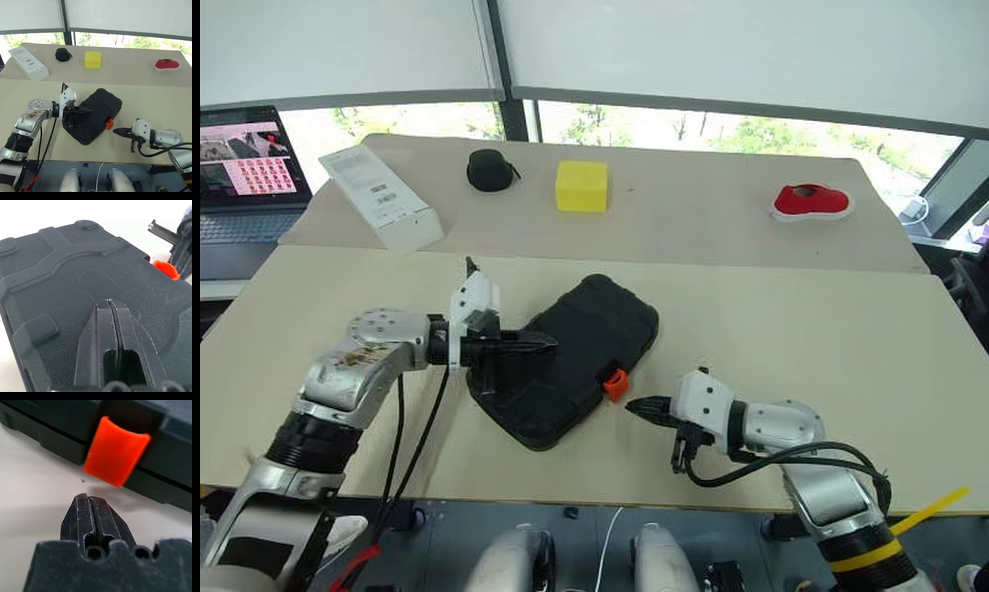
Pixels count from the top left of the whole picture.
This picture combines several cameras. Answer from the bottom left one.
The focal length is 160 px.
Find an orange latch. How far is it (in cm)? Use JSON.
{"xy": [116, 451], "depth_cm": 9.6}
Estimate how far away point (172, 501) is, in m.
0.121
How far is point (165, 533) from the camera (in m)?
0.117
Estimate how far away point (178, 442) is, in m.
0.085
